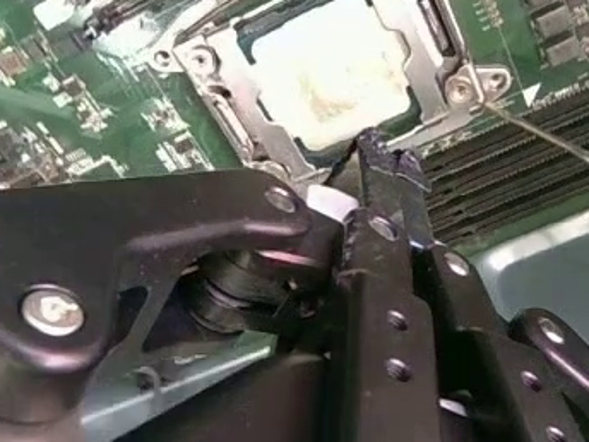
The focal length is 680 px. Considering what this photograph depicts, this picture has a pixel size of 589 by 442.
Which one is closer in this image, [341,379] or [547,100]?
[341,379]

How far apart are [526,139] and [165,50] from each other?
4.90 inches

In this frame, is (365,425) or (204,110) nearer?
(365,425)

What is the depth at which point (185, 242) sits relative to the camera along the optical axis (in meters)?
0.094

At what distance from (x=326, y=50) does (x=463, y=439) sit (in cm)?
14.8

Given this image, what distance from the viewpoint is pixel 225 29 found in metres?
0.209

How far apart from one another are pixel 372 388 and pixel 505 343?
0.031m

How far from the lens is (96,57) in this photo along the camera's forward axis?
0.222m

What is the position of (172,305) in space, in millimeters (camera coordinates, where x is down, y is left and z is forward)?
(13, 19, 108)

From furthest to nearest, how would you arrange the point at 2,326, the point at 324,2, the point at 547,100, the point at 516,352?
the point at 547,100
the point at 324,2
the point at 516,352
the point at 2,326

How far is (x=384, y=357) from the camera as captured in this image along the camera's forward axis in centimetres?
8.3

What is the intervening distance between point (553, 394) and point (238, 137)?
0.157 m

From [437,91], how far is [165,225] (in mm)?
144

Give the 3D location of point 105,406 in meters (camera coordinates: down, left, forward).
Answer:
(0.082, 0.083, 0.303)

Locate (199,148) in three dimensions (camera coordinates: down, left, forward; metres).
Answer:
(-0.025, 0.033, 0.238)

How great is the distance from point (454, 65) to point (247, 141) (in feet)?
0.237

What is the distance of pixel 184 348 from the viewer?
0.106 metres

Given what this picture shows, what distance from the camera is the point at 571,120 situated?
22.7 cm

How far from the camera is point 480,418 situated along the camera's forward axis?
0.291 feet

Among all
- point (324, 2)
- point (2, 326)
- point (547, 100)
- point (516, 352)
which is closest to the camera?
point (2, 326)

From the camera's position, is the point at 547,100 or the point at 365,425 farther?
the point at 547,100

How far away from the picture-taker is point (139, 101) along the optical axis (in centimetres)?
22.9

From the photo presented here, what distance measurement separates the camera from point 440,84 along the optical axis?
0.218 meters
